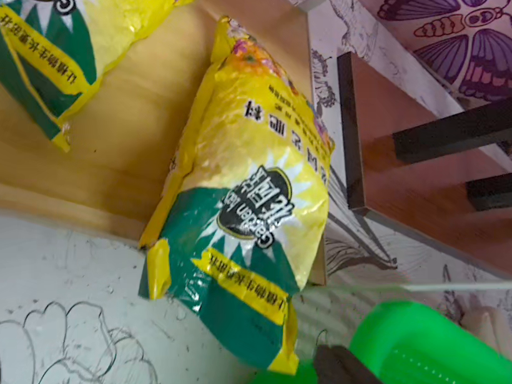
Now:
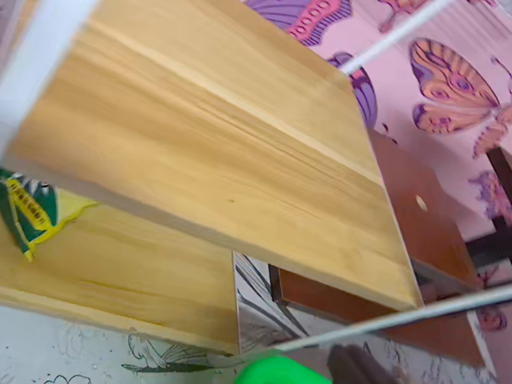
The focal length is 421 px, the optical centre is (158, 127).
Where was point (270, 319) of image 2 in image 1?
[347, 233]
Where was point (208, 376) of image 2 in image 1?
hidden
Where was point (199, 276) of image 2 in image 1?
hidden
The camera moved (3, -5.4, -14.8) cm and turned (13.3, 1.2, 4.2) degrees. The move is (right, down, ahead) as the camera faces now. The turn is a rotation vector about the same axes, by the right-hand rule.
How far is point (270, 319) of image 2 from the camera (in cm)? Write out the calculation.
Match in image 1: (347, 233)
Lens distortion: small, but non-square pixels can throw off triangulation
Estimated depth ≈ 47.0 cm
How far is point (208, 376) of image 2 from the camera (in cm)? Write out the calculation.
Match in image 1: hidden, so can't triangulate
Estimated depth ≈ 39.2 cm
